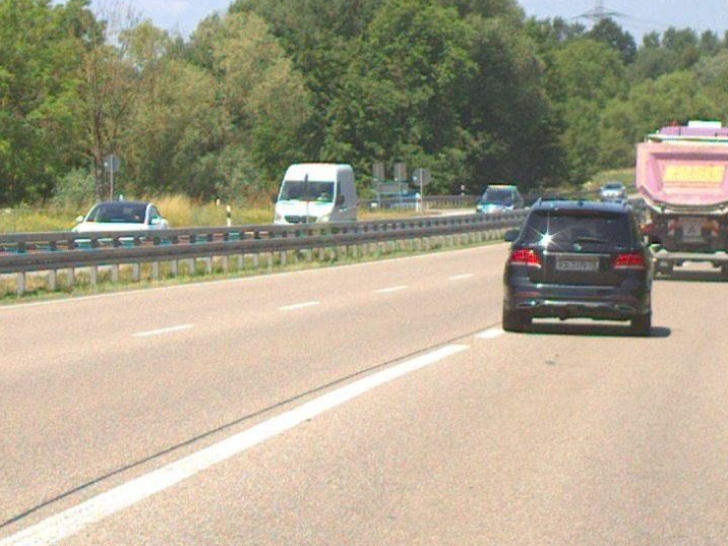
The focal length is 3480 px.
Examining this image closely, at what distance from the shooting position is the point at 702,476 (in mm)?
20511

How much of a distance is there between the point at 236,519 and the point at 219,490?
1744 mm

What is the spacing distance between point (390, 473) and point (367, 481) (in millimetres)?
663

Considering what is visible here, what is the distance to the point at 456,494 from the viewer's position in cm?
1849

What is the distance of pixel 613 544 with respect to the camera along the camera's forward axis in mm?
16001

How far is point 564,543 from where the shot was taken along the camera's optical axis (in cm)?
1594

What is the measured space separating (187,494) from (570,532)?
2195 millimetres

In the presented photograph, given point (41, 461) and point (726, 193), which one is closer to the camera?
point (41, 461)

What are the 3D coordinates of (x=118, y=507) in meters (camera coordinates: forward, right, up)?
(16.83, -1.19, -1.13)

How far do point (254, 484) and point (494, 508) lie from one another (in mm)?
1552

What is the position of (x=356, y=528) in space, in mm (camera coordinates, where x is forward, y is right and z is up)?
(16280, -38, -1179)

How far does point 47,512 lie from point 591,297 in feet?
91.7

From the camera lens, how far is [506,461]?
20.8m

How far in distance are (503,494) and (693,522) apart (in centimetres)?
161

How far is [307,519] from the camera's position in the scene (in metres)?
16.6

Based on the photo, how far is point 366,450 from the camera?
2141 cm

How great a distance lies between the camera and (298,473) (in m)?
19.5

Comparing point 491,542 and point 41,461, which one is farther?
point 41,461

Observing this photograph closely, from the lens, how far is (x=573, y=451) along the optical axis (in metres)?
22.0

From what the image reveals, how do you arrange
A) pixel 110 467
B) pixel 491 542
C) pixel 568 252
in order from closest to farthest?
pixel 491 542
pixel 110 467
pixel 568 252

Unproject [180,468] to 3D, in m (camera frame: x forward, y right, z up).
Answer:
(19.51, -1.03, -1.08)

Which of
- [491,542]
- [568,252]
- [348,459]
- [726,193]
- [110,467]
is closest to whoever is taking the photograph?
[491,542]

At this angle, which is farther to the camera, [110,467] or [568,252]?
[568,252]
